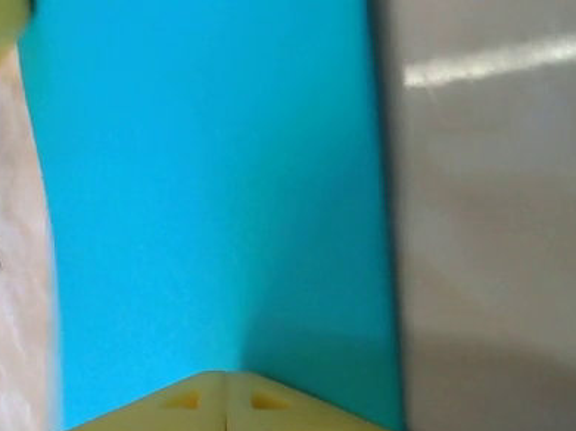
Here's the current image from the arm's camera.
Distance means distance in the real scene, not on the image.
1. how far point (310, 324) from point (214, 50)
3.9 cm
2. How far off is the paper @ (198, 118) from whoever took this picture?
8.3 cm
3. From where this photo was taken, how far away is point (214, 50)?
7.6 cm
4. camera to point (531, 156) distance pls
5.4 cm
5. Report the depth value at point (310, 324).
7.8 cm
